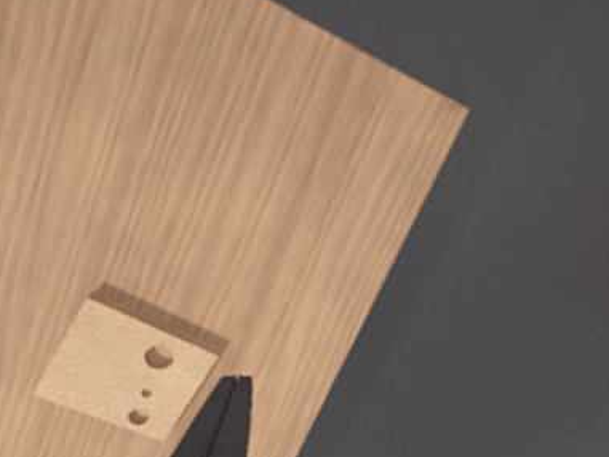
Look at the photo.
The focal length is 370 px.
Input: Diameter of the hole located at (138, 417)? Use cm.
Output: 1.5 cm
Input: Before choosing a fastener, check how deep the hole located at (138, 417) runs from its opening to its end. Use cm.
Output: 0.6 cm
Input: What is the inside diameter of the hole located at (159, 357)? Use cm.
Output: 2.0 cm
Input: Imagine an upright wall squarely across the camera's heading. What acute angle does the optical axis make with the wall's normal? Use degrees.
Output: 74 deg
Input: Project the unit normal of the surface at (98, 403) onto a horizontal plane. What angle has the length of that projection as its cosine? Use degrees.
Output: 90 deg
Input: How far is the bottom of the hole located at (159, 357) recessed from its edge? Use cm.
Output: 0.8 cm
